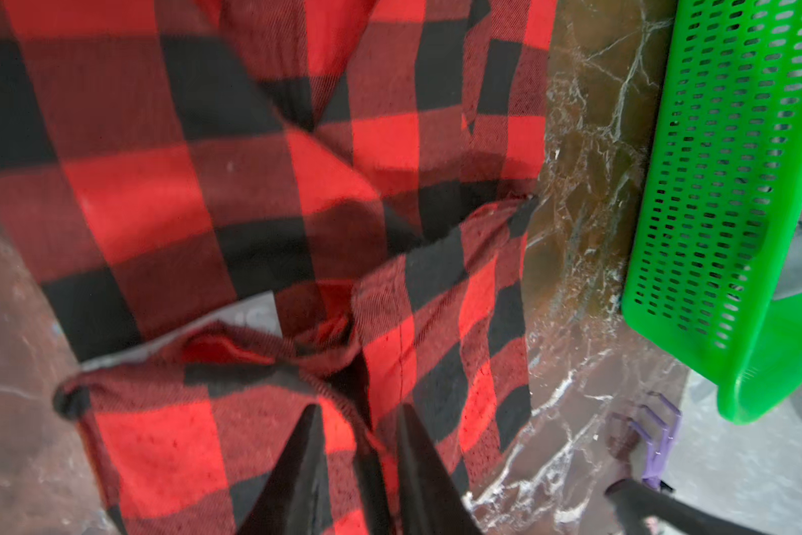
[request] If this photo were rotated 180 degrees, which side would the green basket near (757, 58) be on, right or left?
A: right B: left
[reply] B
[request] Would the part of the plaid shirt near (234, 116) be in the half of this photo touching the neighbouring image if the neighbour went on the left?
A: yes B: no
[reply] A
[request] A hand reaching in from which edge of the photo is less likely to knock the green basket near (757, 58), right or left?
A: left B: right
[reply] A
